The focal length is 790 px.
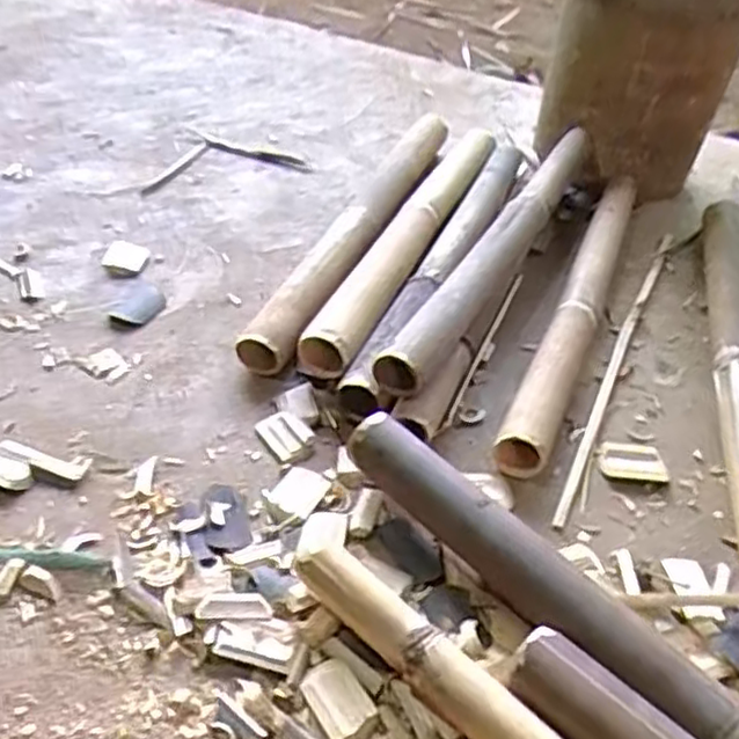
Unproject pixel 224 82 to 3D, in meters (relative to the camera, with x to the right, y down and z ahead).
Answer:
(-0.252, -0.497, 1.368)

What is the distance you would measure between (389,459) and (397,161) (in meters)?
0.602

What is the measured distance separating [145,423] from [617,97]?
79.3 cm

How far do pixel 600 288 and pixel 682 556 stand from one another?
0.364 meters

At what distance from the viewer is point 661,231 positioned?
1.144 m

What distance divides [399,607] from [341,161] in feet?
2.655

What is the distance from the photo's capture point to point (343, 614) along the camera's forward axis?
1.941ft

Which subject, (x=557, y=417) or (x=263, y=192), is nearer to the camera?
(x=557, y=417)

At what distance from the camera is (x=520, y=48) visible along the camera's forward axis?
2188 mm

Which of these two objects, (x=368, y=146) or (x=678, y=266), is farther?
(x=368, y=146)

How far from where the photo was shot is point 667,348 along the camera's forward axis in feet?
3.036

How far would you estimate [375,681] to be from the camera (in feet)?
1.899

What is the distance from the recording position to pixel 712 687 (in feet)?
1.768

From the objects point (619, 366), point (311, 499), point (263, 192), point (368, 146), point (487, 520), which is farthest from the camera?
point (368, 146)

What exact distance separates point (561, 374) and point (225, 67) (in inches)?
38.01

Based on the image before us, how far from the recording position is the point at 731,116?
203.1 cm

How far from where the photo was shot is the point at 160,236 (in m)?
1.016

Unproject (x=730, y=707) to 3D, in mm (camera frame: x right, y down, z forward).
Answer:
(242, 226, 528)

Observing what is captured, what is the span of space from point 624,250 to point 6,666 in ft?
2.872

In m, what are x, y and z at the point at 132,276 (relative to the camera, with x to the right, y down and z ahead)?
(-0.284, -0.112, 0.945)

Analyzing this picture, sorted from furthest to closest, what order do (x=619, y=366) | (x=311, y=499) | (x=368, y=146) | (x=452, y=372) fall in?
(x=368, y=146) → (x=619, y=366) → (x=452, y=372) → (x=311, y=499)

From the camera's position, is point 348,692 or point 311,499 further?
point 311,499

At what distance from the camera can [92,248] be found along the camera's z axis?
38.35 inches
